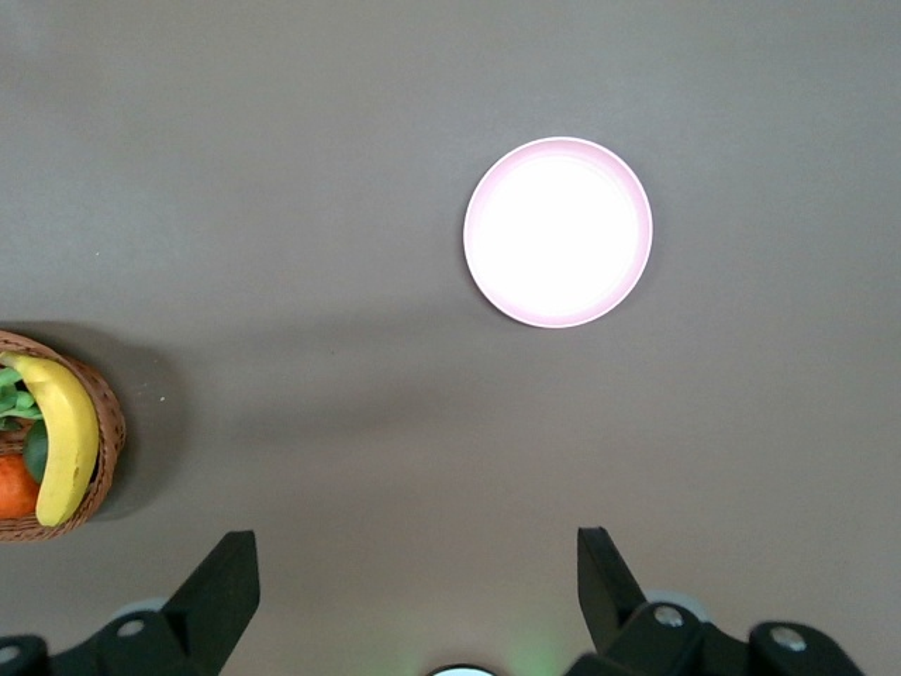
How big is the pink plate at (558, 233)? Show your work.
Real size ≈ 20.0 cm
Edges: (558, 137), (558, 328)
Size in pixels = 328 - 137 = 191 px
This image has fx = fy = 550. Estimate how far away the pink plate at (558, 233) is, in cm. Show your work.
Depth = focal length · real size / size in pixels = 550 · 20.0 / 191 = 57.6 cm
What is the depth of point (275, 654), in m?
0.71
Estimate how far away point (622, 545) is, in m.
0.67
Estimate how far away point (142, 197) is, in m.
0.60
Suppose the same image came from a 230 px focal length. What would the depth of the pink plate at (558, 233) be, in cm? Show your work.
Depth = focal length · real size / size in pixels = 230 · 20.0 / 191 = 24.1 cm
